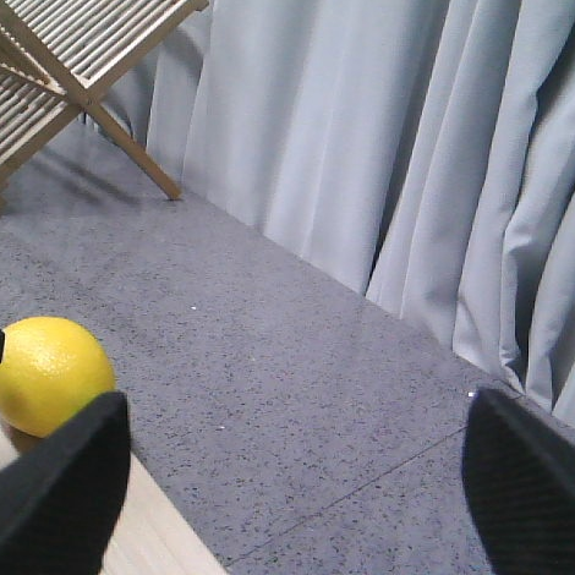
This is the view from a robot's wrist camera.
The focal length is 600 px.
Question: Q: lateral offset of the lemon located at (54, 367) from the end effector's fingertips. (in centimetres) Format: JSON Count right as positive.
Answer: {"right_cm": -13.7}

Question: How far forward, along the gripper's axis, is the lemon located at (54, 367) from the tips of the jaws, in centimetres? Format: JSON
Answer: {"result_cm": 19.4}

